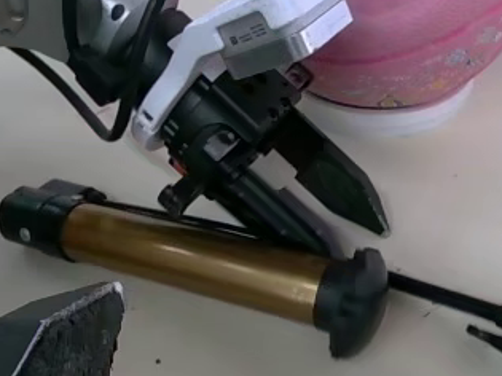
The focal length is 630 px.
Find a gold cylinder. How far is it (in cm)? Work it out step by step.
Pixel: (223, 266)
Endpoints: (185, 289), (200, 231)
Span in the image = sqrt((200 - 185)^2 + (289 - 231)^2) = 60 px
Actual span ≈ 2.6 cm
Distance from the camera = focal length * actual span / span in the image = 630 * 2.6 / 60 = 27.3 cm
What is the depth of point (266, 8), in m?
0.217
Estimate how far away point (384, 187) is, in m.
0.321
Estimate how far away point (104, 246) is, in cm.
28.2
